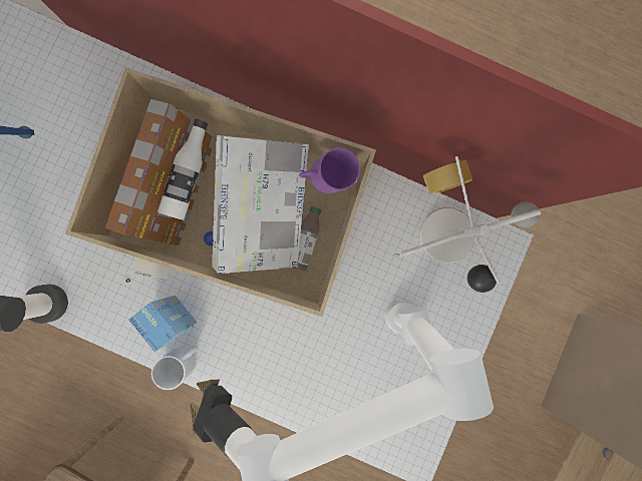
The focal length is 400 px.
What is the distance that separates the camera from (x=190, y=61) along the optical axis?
3.938ft

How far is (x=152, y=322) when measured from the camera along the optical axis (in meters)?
0.878

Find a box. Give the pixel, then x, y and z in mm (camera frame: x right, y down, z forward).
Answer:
(257, 203), at (-142, -82, 882)

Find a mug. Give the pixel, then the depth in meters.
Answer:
[172, 369], 1.032 meters

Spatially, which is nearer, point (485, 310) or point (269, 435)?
point (269, 435)

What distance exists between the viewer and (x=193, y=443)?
182.7cm

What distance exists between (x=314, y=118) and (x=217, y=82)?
1.149 ft

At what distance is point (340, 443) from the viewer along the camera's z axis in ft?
1.753

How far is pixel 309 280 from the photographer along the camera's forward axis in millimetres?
1055

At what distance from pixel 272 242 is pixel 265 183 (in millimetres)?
138

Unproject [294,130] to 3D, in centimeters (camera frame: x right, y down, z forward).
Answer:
(-6.2, -25.8, 93.0)

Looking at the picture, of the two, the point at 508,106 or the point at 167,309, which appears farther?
the point at 167,309

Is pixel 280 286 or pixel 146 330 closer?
pixel 146 330

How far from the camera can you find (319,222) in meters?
1.063

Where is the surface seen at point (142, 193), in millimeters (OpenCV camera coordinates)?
(-384, -101, 853)

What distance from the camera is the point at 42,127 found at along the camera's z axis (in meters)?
1.053

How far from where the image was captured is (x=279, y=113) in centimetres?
131.3

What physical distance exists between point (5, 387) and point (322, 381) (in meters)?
1.664

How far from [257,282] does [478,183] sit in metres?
0.694
